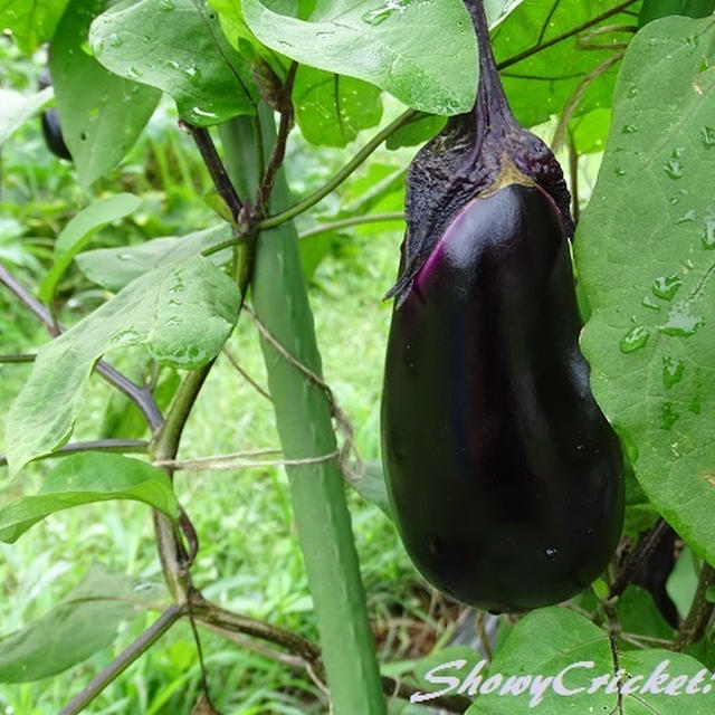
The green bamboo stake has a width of 1.7 cm.
